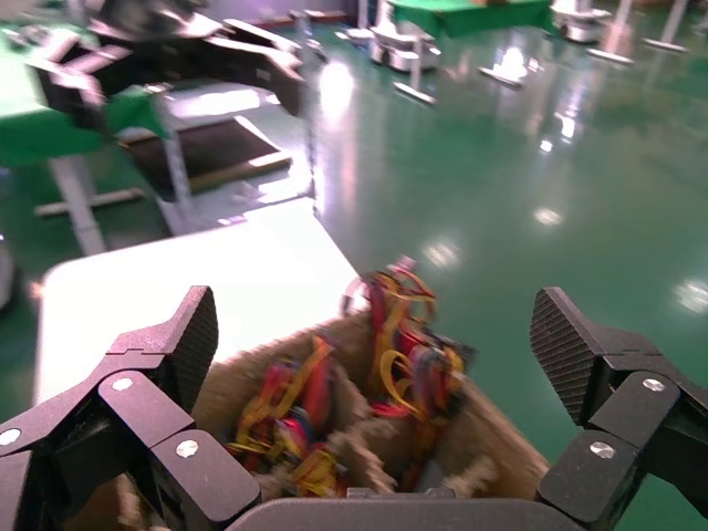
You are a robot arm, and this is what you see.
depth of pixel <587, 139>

298.7 cm

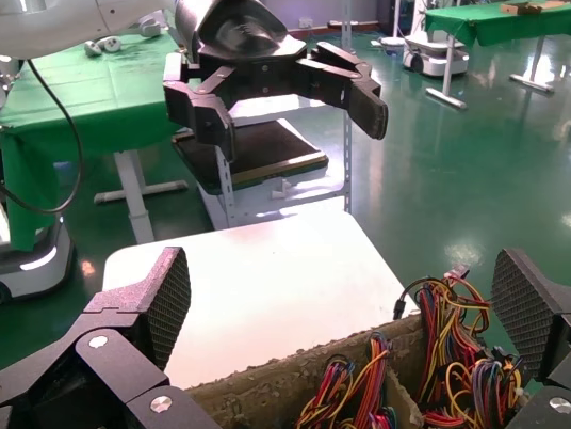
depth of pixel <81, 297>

200.8 cm

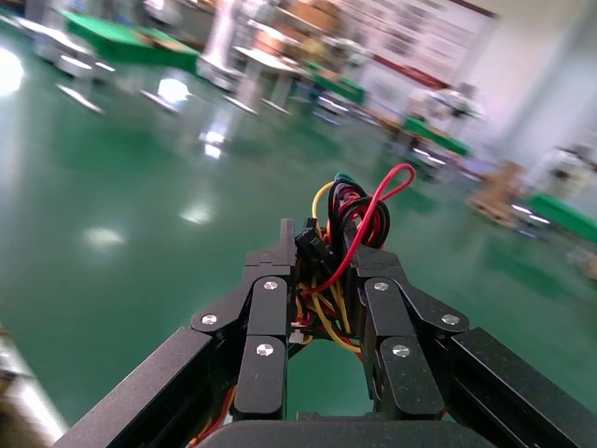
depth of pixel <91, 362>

146.8 cm

